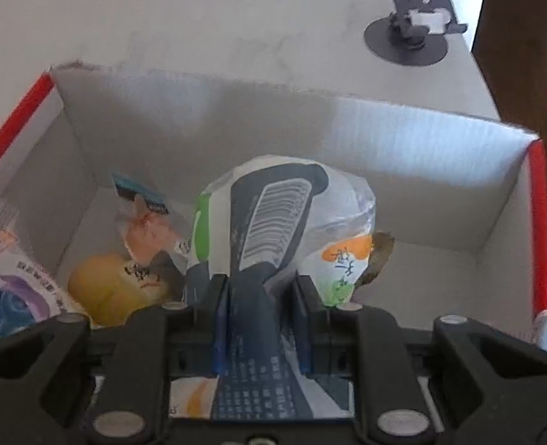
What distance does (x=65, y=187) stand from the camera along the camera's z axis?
11.75 inches

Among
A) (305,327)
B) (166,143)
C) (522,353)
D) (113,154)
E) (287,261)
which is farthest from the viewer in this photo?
(113,154)

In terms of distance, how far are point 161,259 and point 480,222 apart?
182 mm

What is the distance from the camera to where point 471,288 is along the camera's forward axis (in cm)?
28.0

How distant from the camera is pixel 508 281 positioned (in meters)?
0.21

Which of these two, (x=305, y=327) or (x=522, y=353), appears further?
(x=305, y=327)

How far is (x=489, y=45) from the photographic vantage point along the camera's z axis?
1639 mm

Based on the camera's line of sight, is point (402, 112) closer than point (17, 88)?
Yes

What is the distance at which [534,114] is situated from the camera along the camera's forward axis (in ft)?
4.67

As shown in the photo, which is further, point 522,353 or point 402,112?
point 402,112

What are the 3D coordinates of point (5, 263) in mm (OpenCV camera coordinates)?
(-104, 18, 167)

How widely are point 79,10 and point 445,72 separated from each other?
1.369 ft

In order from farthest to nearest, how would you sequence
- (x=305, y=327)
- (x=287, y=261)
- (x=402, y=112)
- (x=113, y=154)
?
1. (x=113, y=154)
2. (x=402, y=112)
3. (x=287, y=261)
4. (x=305, y=327)

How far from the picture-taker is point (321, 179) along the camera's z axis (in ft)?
0.46

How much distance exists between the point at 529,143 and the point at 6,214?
0.28 metres

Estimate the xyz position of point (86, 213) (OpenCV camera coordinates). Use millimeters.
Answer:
(-134, -4, 329)

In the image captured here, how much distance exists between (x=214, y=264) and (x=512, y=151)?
0.17m

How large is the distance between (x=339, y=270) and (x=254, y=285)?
0.03 meters

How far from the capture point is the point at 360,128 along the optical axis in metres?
0.24

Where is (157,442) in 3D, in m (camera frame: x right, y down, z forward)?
(-0.015, 0.029, 0.057)

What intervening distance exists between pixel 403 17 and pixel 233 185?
0.997 feet

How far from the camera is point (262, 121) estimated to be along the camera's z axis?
0.25 m

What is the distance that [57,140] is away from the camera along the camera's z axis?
278 mm
